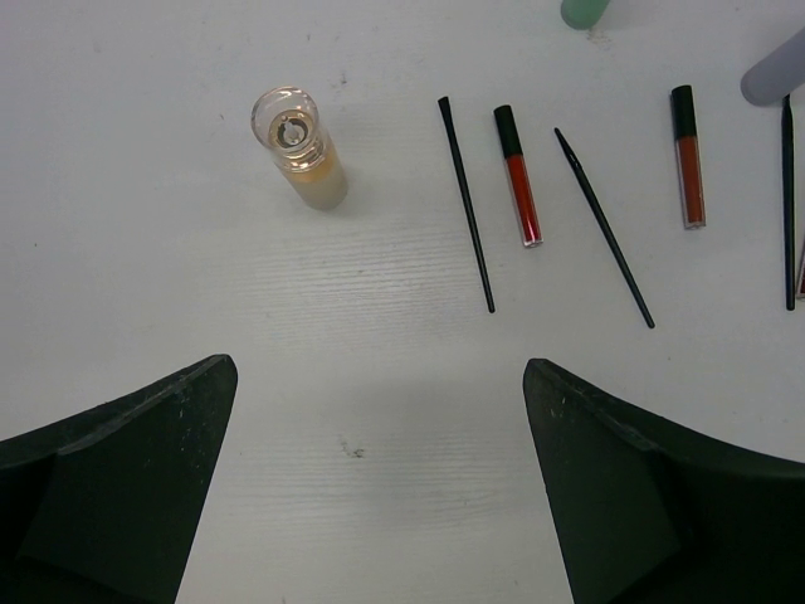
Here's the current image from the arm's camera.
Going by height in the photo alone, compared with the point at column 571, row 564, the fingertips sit higher.
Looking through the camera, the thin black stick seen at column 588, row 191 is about 35.4 centimeters away.
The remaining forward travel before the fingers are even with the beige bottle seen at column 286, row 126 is 15.2 centimeters.
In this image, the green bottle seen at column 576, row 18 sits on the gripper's right.
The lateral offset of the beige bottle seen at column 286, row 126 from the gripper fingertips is 5.3 centimeters to the left.
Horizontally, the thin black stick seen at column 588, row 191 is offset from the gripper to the right.
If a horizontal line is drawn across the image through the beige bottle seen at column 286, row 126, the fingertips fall below it.
